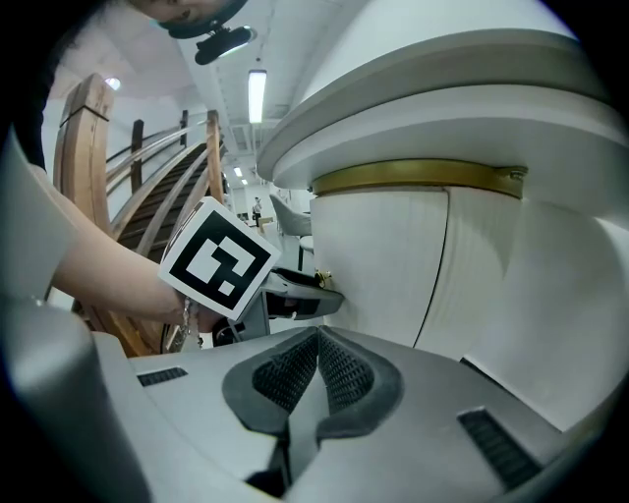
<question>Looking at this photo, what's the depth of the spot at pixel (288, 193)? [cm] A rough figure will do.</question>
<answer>357 cm.</answer>
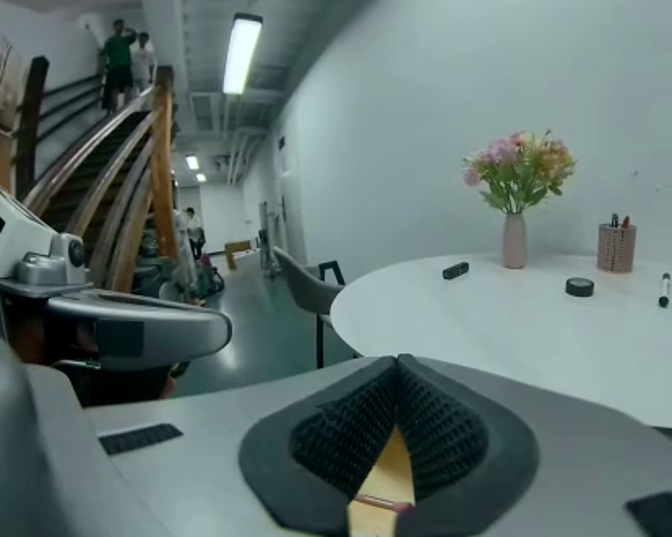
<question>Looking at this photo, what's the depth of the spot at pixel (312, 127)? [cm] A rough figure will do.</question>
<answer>204 cm.</answer>
